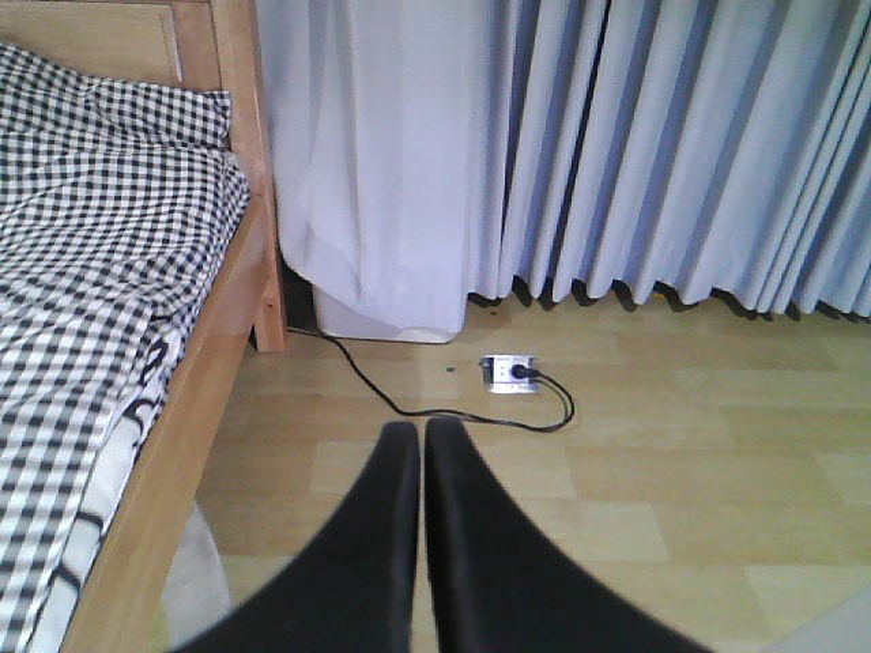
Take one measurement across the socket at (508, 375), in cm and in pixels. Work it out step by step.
True size ≈ 9.2 cm
Edges: (508, 354), (508, 393)
Size in the image = 393 - 354 = 39 px
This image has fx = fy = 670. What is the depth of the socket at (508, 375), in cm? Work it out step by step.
Distance = focal length × true size / size in the image = 670 × 9.2 / 39 = 158.1 cm
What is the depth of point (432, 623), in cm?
105.2
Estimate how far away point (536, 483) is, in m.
1.295
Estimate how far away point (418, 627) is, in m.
1.052
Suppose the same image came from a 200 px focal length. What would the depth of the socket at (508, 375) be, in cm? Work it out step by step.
Distance = focal length × true size / size in the image = 200 × 9.2 / 39 = 47.2 cm
